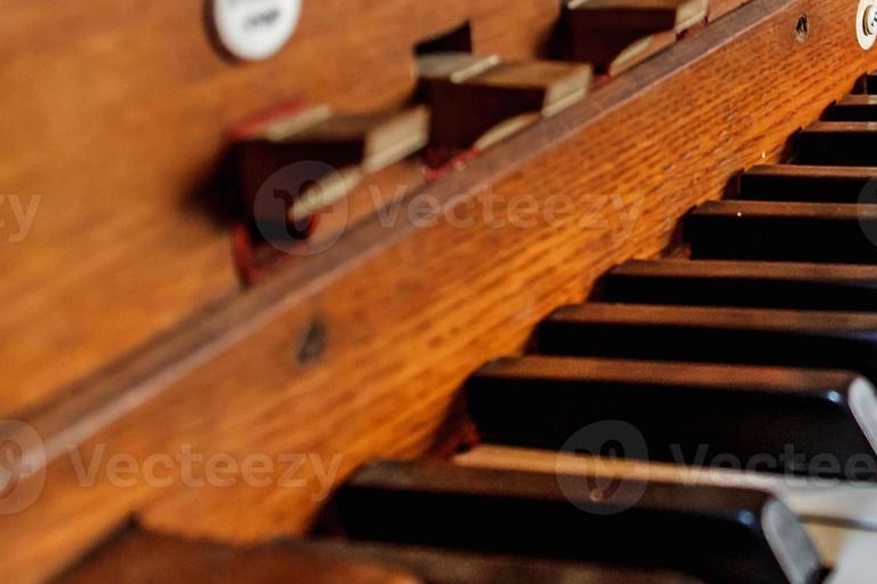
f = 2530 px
In the real world, the longest dimension of the black key at (585,523) is about 89 millimeters.
